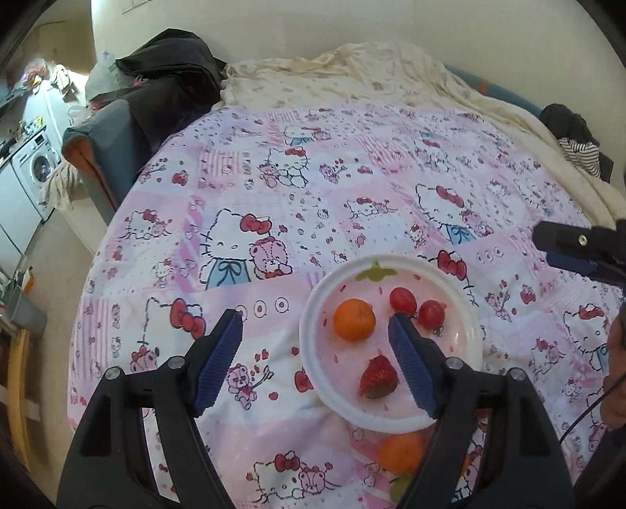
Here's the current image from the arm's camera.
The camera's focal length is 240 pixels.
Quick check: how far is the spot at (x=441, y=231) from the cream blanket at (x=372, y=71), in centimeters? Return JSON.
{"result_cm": 113.1}
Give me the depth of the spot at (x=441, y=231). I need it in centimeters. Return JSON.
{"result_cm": 31.8}
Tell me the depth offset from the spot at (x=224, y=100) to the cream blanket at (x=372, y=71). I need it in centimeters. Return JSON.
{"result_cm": 30.1}
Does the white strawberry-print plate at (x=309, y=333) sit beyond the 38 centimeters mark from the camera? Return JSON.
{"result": false}
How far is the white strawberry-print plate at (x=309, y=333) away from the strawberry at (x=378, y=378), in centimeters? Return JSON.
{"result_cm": 7.8}
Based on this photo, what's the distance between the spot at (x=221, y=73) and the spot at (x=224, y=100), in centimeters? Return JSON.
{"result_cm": 58.1}
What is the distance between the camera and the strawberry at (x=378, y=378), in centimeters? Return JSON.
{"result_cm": 18.7}
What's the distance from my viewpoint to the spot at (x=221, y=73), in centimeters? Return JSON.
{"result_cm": 97.9}
